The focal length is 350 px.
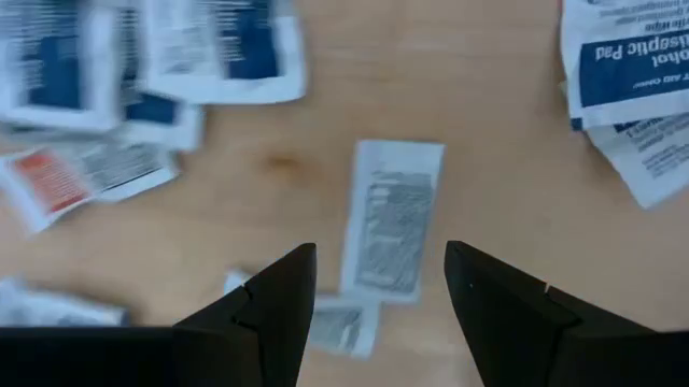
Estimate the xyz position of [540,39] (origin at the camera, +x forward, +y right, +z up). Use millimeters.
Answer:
(102, 58, 46)

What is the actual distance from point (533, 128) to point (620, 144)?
0.028 metres

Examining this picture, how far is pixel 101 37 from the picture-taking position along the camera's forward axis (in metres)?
0.099

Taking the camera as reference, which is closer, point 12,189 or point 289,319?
point 289,319

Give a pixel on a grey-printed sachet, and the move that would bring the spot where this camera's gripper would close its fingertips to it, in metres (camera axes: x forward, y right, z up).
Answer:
(390, 218), offset (0.014, 0.006, 0.010)

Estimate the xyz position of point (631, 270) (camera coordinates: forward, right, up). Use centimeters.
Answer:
(13.0, 10.8, -2.8)

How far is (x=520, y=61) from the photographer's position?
10.4 cm

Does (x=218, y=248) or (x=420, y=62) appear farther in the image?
(x=218, y=248)

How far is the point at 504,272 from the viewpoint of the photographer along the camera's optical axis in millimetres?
80

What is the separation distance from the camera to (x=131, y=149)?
0.114 metres

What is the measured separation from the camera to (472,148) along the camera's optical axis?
11.4 cm

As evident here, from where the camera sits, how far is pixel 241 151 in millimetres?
117

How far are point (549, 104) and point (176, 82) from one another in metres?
0.116

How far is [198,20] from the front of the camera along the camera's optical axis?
0.325ft

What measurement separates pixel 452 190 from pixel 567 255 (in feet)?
0.171

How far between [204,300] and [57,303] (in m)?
0.056

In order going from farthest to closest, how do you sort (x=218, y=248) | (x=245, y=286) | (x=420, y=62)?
(x=218, y=248), (x=420, y=62), (x=245, y=286)

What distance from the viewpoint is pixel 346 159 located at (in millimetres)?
117
